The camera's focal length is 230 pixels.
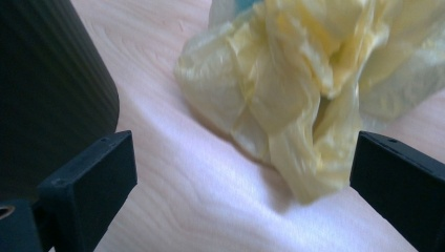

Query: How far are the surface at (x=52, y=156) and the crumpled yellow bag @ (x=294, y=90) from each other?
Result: About 7.0 inches
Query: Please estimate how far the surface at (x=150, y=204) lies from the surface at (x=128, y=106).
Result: About 4.1 inches
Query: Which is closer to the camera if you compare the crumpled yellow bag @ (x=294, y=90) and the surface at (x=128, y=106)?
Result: The crumpled yellow bag @ (x=294, y=90)
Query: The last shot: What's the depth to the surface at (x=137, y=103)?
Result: About 9.4 inches
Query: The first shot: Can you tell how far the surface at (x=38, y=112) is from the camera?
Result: About 5.3 inches
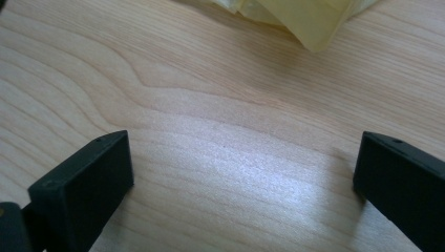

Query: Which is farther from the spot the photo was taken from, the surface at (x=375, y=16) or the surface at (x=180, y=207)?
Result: The surface at (x=375, y=16)
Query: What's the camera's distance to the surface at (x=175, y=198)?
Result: About 3.8 inches
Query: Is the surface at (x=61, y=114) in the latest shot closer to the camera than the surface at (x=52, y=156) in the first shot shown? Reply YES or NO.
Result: YES
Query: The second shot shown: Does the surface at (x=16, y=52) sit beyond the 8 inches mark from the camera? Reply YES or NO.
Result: NO
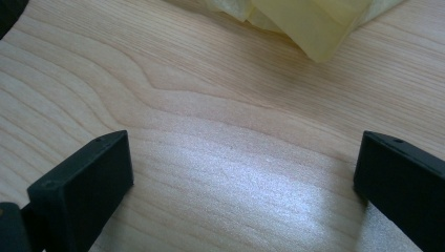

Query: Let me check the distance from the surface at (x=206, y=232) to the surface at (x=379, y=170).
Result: About 2.6 inches
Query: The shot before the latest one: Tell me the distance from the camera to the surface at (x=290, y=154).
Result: About 4.1 inches
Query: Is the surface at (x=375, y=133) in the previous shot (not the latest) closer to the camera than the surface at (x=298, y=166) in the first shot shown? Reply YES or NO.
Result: YES
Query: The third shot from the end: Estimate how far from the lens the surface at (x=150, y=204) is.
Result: About 7.7 inches
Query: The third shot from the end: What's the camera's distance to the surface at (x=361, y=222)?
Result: About 7.6 inches
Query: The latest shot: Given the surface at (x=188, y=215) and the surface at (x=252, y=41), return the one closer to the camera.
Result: The surface at (x=188, y=215)
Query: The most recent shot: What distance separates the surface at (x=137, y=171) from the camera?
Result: About 4.0 inches
